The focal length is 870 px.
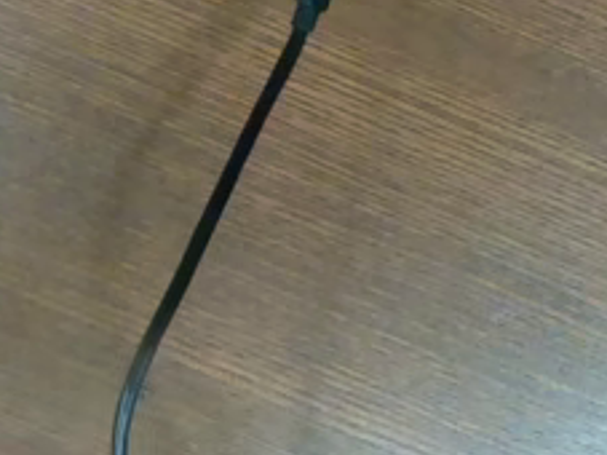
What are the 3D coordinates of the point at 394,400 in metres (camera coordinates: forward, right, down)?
(0.284, 0.029, 0.054)

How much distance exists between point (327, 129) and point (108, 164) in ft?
0.228

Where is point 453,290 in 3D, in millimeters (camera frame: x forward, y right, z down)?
(278, 47, 19)

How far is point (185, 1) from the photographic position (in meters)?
0.262

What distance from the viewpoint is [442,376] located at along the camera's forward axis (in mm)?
282

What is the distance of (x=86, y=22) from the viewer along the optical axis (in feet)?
0.862

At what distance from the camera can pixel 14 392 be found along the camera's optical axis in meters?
0.283

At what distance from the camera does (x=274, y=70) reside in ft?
0.868

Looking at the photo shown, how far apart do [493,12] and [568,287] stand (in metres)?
0.089

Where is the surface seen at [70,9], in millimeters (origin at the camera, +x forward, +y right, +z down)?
(262, -72, -68)

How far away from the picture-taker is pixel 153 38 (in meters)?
0.264

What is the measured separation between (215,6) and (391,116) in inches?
2.52

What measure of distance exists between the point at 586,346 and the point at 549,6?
0.352 ft

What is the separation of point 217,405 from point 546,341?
0.348 feet

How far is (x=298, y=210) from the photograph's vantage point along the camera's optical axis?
273 millimetres

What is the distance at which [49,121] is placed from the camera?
0.879ft

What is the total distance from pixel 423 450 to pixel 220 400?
0.220ft

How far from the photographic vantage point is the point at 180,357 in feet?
0.922
